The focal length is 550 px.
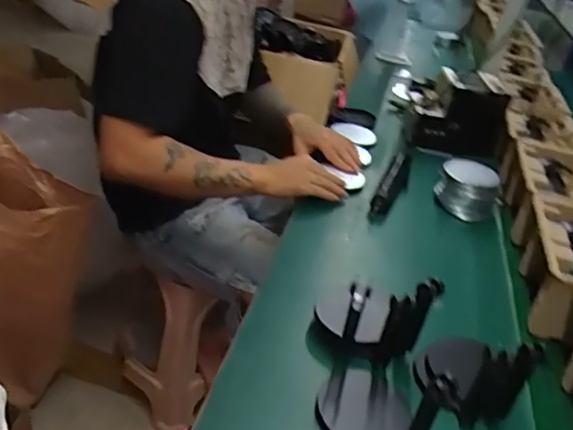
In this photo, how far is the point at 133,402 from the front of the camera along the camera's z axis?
1.366 metres

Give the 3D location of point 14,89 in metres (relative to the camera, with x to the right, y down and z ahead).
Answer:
(-1.128, -0.519, 2.290)

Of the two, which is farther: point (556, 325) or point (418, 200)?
point (418, 200)

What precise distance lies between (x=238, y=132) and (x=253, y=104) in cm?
15.8

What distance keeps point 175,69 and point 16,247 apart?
0.415m

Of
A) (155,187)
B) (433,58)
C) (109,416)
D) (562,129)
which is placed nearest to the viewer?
(155,187)

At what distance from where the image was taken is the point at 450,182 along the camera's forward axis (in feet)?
3.092

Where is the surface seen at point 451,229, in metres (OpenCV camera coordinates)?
(0.284, 0.025, 0.944)

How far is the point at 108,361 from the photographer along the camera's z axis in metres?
1.447

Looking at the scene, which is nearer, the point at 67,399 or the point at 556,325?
the point at 556,325

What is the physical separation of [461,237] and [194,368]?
2.294 feet

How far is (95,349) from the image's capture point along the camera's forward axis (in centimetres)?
146.9

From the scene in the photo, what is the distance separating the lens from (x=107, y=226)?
50.49 inches

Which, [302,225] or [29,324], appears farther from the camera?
[29,324]

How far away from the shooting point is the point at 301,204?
3.035ft

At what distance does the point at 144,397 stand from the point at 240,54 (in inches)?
33.91

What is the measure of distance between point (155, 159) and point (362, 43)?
42.89 inches

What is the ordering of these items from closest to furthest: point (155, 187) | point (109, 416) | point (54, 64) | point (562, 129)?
point (155, 187) → point (562, 129) → point (109, 416) → point (54, 64)

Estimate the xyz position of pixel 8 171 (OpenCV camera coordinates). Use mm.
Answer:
(-544, -85, 1083)

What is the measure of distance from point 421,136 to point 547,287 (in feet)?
1.725

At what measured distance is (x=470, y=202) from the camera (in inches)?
37.01

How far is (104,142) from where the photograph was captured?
0.822 metres

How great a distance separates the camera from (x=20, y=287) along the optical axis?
1.005 m
